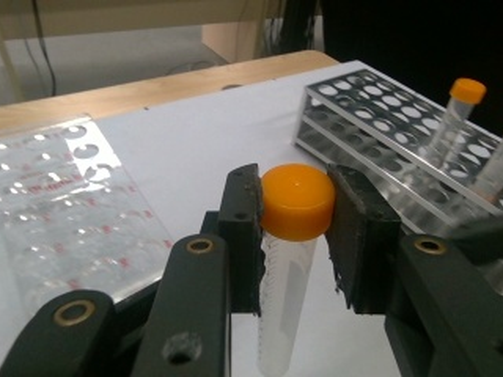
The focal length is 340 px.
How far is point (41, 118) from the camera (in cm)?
39.4
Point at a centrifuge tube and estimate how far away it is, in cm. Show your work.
Position in the image: (467, 91)
Endpoints: (432, 164), (473, 81)
Span in the image = √((473 − 432)² + (164 − 81)²) = 93 px
Actual span ≈ 6.8 cm
Distance = focal length × actual span ÷ span in the image = 340 × 6.8 ÷ 93 = 24.9 cm
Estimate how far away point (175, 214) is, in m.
0.291
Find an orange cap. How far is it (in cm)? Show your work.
Position in the image: (297, 187)
Endpoints: (263, 202), (334, 202)
Span in the image = 334 − 263 = 71 px
Actual span ≈ 1.9 cm
Distance = focal length × actual span ÷ span in the image = 340 × 1.9 ÷ 71 = 9.1 cm
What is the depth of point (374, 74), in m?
0.383
